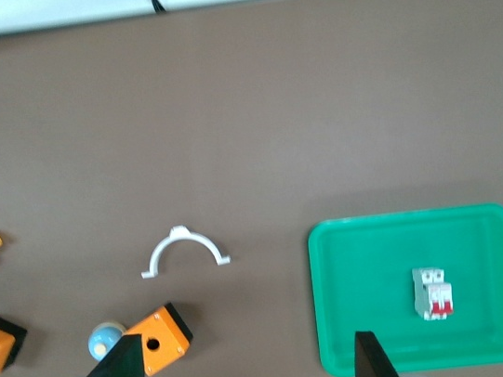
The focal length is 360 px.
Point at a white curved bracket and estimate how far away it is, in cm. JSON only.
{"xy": [178, 234], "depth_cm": 61.0}
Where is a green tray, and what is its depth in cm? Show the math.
Pixel: (364, 257)
Edge pixels: (408, 211), (424, 369)
Apparent span = √((424 − 408)² + (369 − 211)²) = 159 px
Real span ≈ 26.5 cm
Depth = focal length × real span / apparent span = 360 × 26.5 / 159 = 60.0 cm
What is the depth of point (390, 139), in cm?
60.7
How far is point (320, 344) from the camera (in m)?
0.602
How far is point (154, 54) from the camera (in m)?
0.614
